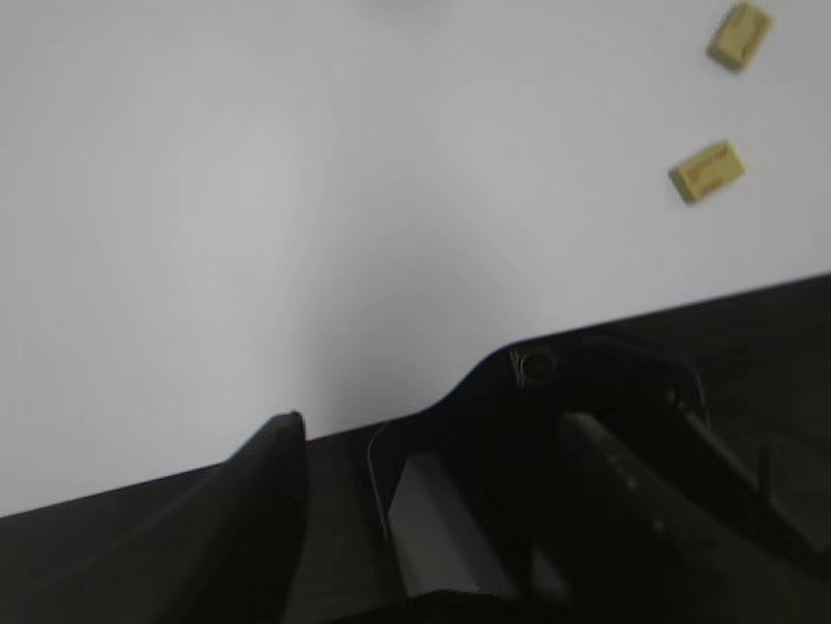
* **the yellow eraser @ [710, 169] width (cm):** 2
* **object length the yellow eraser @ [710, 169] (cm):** 3
